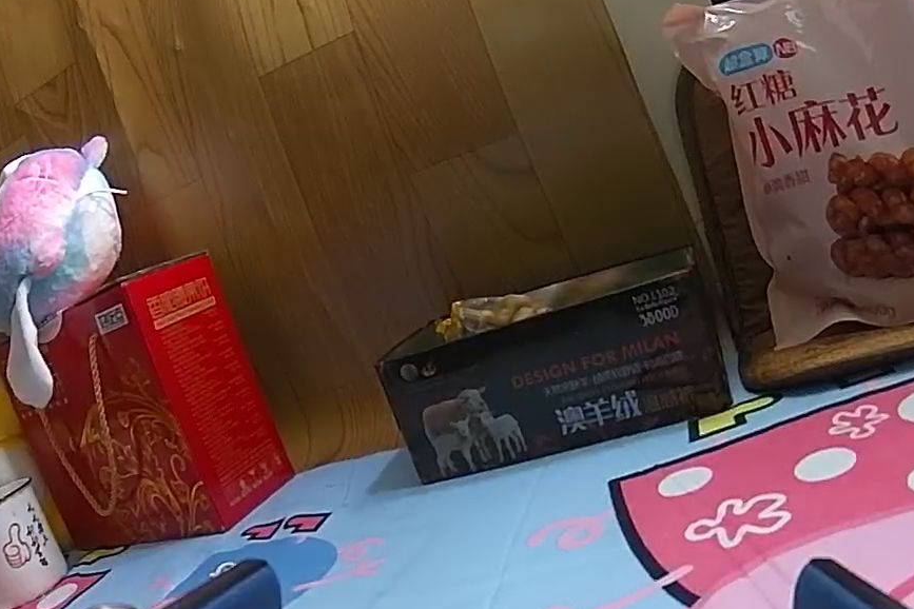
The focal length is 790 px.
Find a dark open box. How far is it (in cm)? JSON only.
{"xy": [559, 379], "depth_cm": 45.7}
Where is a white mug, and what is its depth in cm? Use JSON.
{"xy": [5, 558], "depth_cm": 50.1}
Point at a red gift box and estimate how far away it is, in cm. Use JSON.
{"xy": [153, 400], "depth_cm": 51.8}
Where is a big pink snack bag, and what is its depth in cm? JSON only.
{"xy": [880, 126], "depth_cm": 41.9}
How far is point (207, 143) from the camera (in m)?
0.586
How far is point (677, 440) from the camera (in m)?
0.418
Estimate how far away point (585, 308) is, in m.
0.443
